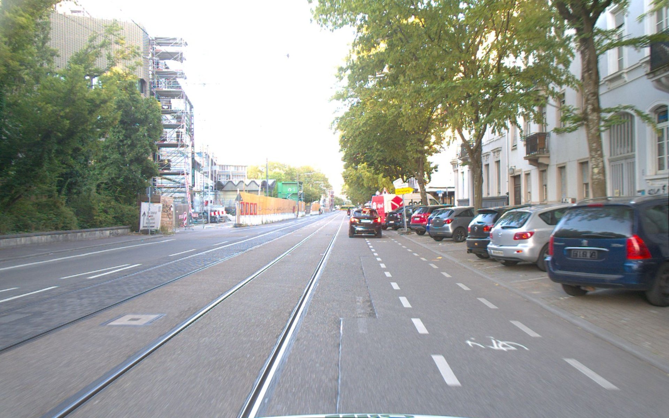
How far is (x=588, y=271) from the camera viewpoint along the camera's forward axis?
8.55 meters

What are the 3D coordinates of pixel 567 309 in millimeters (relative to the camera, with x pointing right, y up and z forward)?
(3415, -1493, 8453)

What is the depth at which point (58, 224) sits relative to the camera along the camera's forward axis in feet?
93.1

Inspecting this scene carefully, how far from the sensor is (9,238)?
23.8m

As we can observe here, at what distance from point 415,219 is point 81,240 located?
17948mm

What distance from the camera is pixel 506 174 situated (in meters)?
34.9

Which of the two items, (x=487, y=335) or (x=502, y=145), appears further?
(x=502, y=145)

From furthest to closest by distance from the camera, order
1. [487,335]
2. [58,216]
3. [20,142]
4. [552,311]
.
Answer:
1. [58,216]
2. [20,142]
3. [552,311]
4. [487,335]

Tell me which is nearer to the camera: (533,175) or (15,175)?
(15,175)

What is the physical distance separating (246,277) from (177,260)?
5580 mm

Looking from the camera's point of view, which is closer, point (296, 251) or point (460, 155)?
point (296, 251)

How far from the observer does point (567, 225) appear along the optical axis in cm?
902

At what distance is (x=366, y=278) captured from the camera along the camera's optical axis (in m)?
12.7

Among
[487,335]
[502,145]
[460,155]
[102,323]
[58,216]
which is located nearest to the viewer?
[487,335]

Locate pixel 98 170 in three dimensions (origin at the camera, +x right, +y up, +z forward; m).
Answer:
(-15.75, 2.20, 36.73)

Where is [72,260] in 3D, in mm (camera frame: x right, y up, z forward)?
(-9386, -1830, 19777)

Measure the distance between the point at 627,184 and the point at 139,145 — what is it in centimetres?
2835

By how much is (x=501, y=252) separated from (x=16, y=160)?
2170 centimetres

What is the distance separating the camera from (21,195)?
86.5ft

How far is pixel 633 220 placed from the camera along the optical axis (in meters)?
8.08

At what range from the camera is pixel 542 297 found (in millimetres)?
9444

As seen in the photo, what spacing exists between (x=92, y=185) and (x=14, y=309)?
1176 inches

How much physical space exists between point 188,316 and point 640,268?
6.47 m
